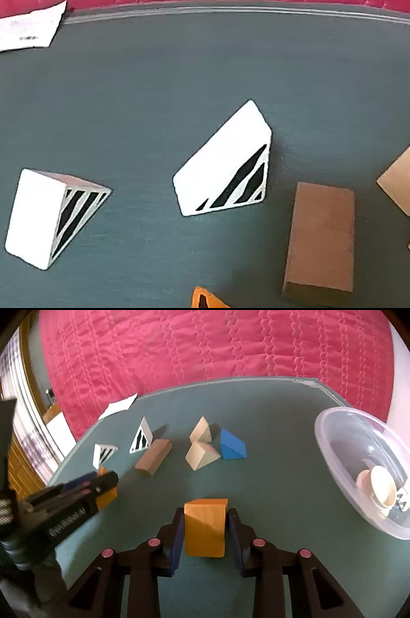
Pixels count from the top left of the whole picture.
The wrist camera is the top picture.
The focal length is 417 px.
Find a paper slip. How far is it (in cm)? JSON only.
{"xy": [3, 35], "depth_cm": 36.9}
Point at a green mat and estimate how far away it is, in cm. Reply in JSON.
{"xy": [107, 119], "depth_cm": 26.2}
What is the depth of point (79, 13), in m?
0.416
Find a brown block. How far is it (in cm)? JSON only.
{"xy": [321, 244], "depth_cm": 17.5}
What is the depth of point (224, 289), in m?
0.174
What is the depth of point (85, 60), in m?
0.328
